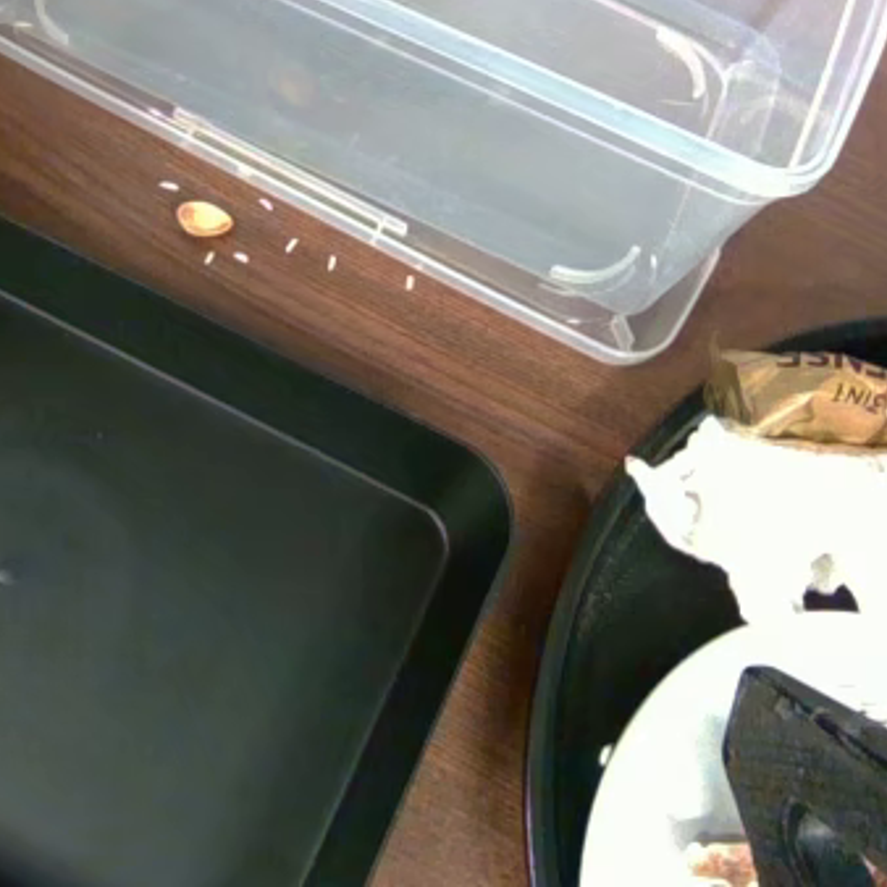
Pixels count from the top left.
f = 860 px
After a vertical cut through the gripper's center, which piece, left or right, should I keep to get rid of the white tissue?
left
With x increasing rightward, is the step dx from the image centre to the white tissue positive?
yes
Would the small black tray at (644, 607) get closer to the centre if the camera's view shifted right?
yes
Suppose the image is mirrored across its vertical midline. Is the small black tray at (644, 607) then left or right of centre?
left
